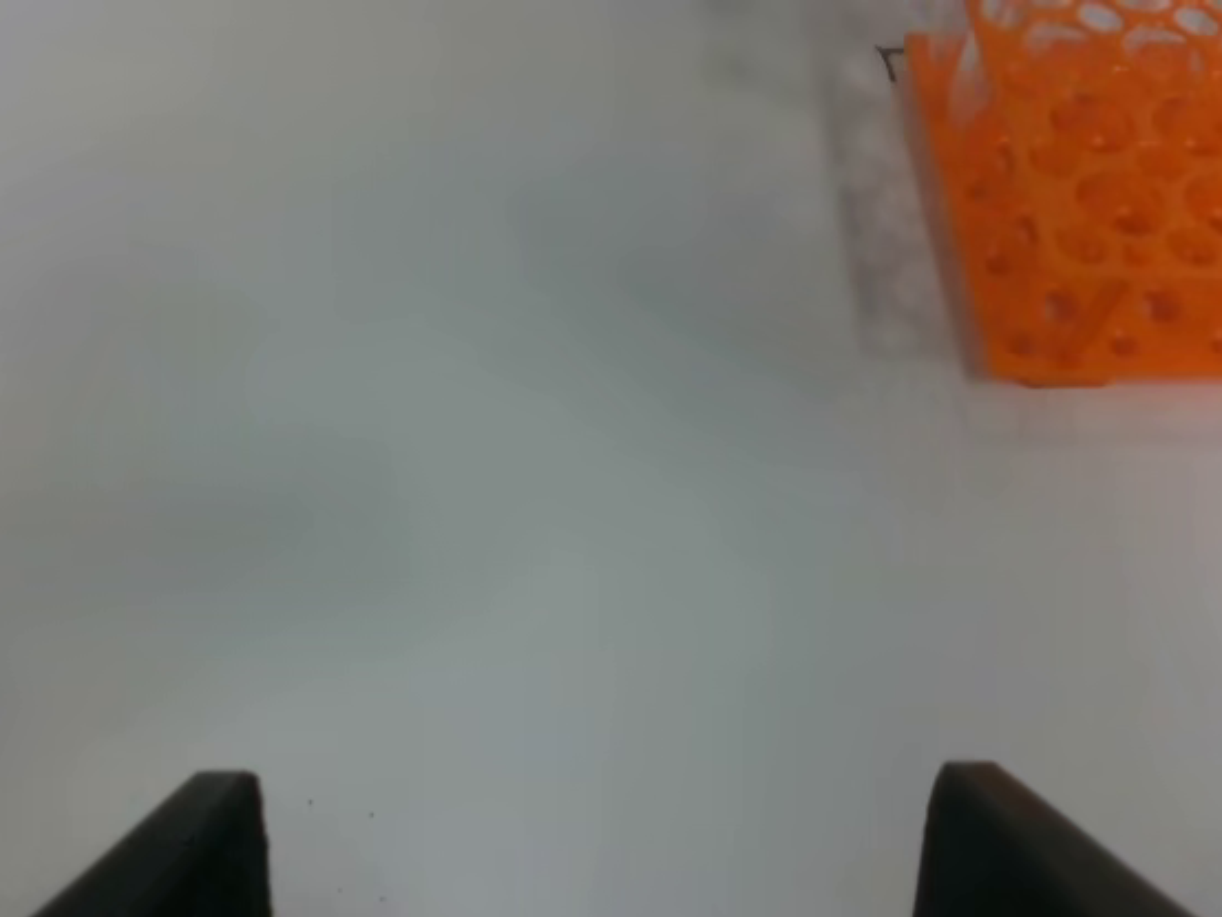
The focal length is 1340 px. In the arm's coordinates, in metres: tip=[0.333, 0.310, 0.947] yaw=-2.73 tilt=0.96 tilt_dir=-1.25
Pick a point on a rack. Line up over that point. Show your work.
Rack: pixel (1092, 199)
Going straight down, the gripper lands: below the picture
Offset right in the picture ≈ 0.196 m
Offset up in the picture ≈ 0.286 m
Picture right, in the arm's axes = (cos(yaw), sin(yaw)) = (cos(-2.73), sin(-2.73)) = (-0.916, -0.400)
Picture up, in the arm's axes = (-sin(yaw), cos(yaw)) = (0.400, -0.916)
Move = offset right * picture right + offset up * picture up = 0.196 * (-0.916, -0.400) + 0.286 * (0.400, -0.916) = (-0.065, -0.340) m
New position = tip + move = (0.333, 0.310) + (-0.065, -0.340) = (0.268, -0.030) m
Distance to move = sqrt((-0.065)^2 + (-0.340)^2) = 0.346 m
Lined up already (within 0.02 m)? 0.346 >= 0.02, so no
